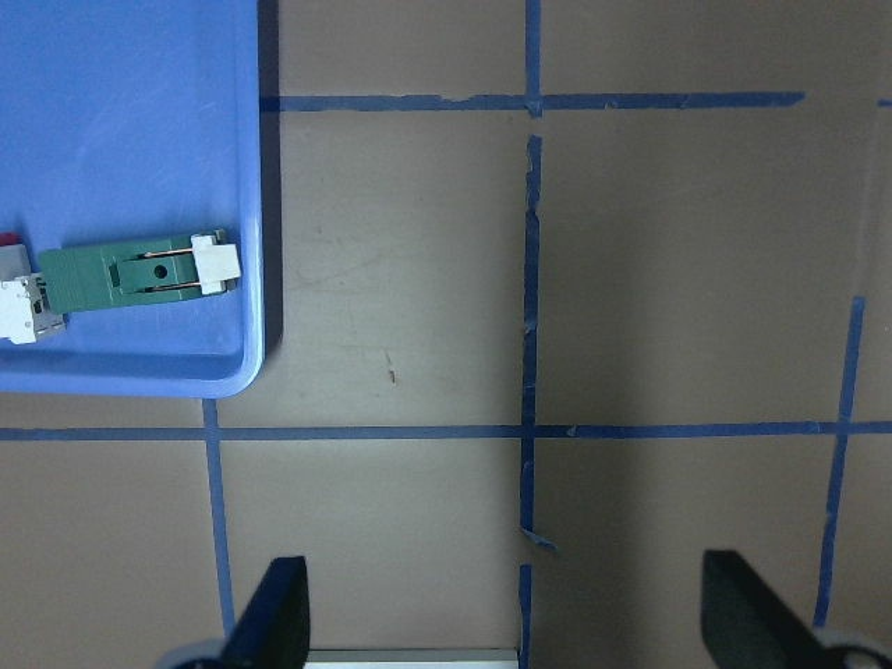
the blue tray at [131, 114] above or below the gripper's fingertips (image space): Above.
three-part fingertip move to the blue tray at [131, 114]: Left by 232 mm, then up by 176 mm, then forward by 301 mm.
